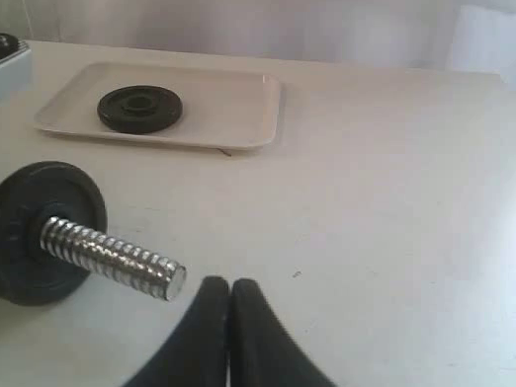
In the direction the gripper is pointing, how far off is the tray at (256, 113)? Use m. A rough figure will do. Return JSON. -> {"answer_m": 0.44}
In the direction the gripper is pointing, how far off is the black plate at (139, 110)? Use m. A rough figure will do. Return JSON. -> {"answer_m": 0.42}
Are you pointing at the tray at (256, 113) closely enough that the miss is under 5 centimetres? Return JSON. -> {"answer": false}
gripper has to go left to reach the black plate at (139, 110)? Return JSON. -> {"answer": true}
